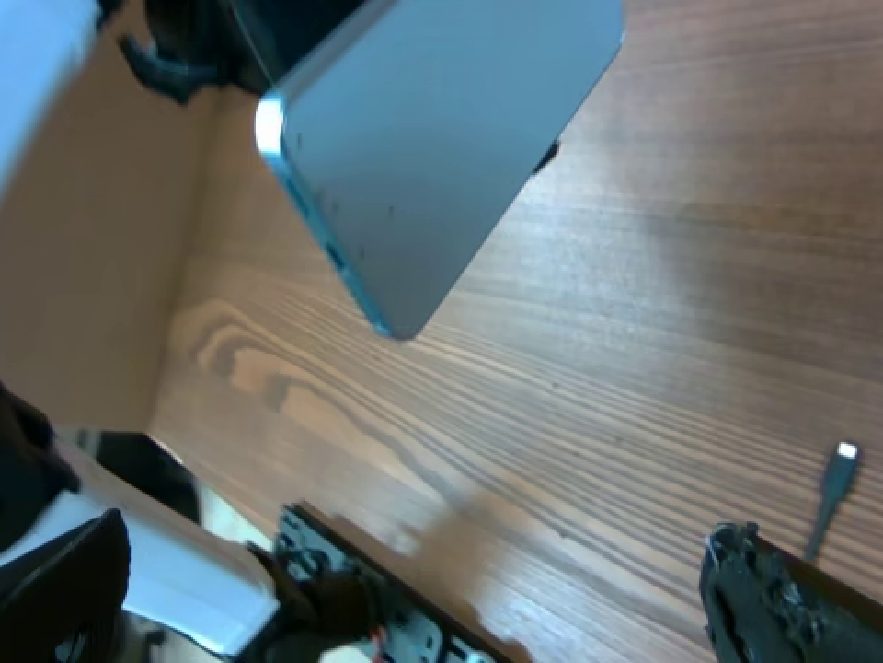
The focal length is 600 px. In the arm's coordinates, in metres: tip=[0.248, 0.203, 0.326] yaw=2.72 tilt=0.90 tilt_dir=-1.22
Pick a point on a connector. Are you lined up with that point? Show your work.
Connector: pixel (837, 468)
Going straight down, the gripper lands at: (800, 465)
Error right in the picture ≈ 0.018 m
Error up in the picture ≈ -0.002 m
Picture right, in the arm's axes = (cos(yaw), sin(yaw)) = (cos(2.72), sin(2.72)) = (-0.912, 0.409)
Picture up, in the arm's axes = (-sin(yaw), cos(yaw)) = (-0.409, -0.912)
Move = error right × picture right + error up × picture up = 0.018 × (-0.912, 0.409) + (-0.002) × (-0.409, -0.912) = (-0.016, 0.009) m
Goal = tip + move = (0.248, 0.203) + (-0.016, 0.009) = (0.232, 0.212) m
Distance to move = √((-0.016)² + 0.009²) = 0.018 m
Lined up (within 0.02 m)? 0.018 < 0.02, so yes
